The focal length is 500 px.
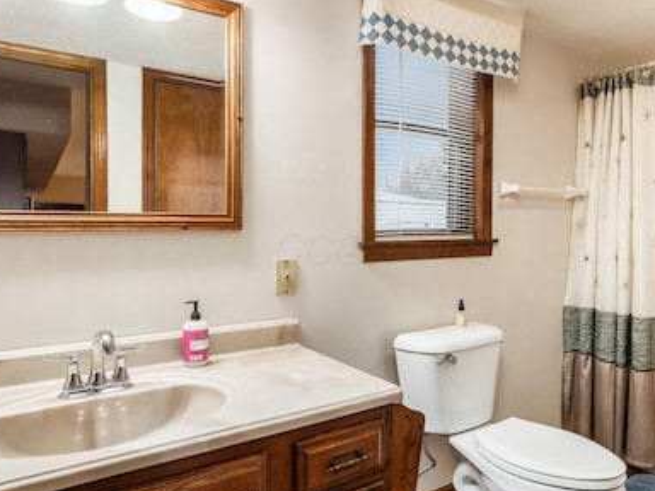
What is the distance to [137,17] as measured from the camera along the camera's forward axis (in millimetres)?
1450

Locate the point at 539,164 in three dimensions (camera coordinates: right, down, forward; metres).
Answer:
(1.05, -0.40, 2.37)

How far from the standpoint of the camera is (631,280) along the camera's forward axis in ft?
7.33

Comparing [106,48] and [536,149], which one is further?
[536,149]

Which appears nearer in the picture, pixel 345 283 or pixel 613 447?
pixel 345 283

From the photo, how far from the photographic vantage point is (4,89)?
4.26 feet

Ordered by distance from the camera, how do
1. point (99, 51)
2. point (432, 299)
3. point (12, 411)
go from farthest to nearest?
point (432, 299)
point (99, 51)
point (12, 411)

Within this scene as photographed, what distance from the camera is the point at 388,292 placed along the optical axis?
1905 millimetres

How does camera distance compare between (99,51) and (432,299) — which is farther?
(432,299)

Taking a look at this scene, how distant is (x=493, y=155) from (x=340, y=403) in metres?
1.49

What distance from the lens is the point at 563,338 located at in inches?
98.0

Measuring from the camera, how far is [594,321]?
2.38 metres

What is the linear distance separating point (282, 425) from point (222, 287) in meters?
0.62

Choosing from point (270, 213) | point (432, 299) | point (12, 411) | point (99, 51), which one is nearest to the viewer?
point (12, 411)

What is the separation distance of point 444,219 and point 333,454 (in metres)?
1.25

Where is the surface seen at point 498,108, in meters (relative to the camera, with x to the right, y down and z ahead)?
(0.78, -0.62, 2.20)

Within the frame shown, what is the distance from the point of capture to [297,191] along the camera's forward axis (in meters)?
1.70

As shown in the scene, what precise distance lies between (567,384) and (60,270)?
2.31 meters

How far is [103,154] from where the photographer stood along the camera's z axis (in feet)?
4.60

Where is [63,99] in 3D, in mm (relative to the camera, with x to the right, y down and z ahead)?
(-657, -369, 1358)

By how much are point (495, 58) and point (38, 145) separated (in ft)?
5.48

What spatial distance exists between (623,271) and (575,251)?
0.28 metres

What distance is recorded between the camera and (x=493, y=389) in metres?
1.91
